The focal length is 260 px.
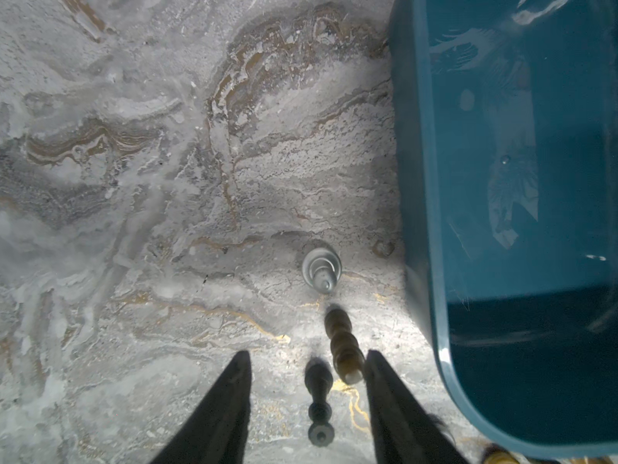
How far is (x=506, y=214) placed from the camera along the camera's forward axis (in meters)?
0.16

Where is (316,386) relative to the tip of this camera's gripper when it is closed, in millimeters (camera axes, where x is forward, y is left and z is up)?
(68, -4, -43)

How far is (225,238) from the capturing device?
0.17 metres

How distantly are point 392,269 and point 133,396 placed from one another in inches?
7.34

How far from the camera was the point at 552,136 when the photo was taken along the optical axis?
159mm

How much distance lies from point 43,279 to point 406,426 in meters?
0.22

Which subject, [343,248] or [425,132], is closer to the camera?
[425,132]

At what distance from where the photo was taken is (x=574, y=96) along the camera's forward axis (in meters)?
0.16

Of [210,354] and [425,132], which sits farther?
[210,354]

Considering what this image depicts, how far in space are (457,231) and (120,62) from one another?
9.30 inches

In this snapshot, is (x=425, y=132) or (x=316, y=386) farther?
(x=316, y=386)

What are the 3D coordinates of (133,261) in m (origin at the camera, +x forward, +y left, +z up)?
(0.169, 0.113, -0.017)

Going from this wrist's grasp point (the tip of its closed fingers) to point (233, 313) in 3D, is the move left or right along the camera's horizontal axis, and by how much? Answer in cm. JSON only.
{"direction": "left", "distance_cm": 5.0}

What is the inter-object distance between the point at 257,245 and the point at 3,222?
0.537ft

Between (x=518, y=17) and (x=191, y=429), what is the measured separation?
247 mm

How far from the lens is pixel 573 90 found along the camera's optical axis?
0.515ft

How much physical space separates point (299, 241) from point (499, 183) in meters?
0.13

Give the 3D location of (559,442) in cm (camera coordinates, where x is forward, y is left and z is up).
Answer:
(10.9, -10.3, -8.1)

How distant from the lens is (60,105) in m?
0.16

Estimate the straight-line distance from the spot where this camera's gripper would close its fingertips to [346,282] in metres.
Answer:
0.08

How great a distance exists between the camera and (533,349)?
0.16m

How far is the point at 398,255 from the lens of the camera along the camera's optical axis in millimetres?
169

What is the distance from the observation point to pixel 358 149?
0.538 feet

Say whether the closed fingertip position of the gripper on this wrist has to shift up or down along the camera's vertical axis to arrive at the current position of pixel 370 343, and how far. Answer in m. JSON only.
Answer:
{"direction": "down", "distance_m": 0.022}

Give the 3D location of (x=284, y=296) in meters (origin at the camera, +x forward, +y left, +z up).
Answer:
(0.171, 0.016, -0.039)
